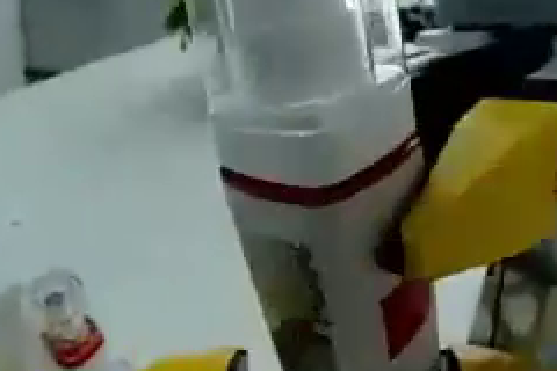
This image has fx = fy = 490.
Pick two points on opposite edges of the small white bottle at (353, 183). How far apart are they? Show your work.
Actual size: about 2.9 cm
Edges: (231, 205), (421, 172)
Apparent size = sqrt((421 - 231)^2 + (205 - 172)^2) = 193 px
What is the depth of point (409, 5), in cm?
159.9
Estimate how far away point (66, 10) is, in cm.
290.6
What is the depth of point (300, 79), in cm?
6.3
